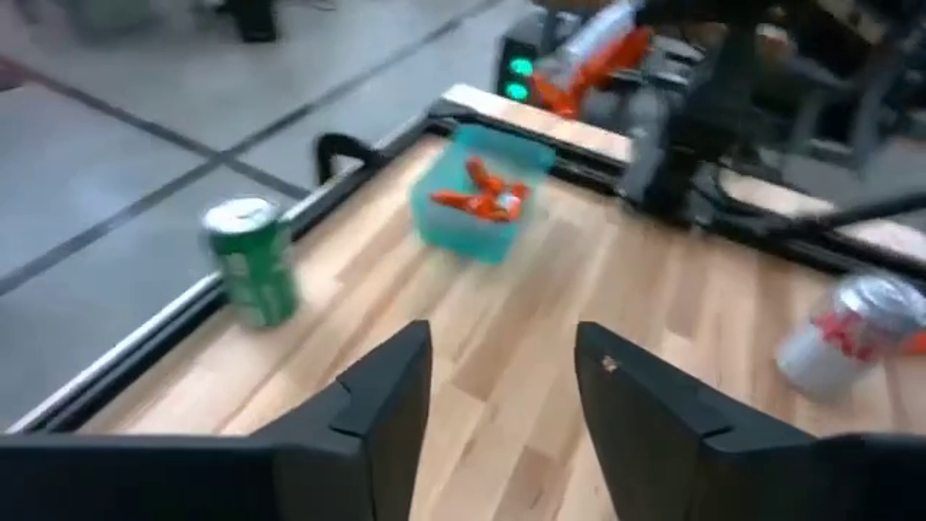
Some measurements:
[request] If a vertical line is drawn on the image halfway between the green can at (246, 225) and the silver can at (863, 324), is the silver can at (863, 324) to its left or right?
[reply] right
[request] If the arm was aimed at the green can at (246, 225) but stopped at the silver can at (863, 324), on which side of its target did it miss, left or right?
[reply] right
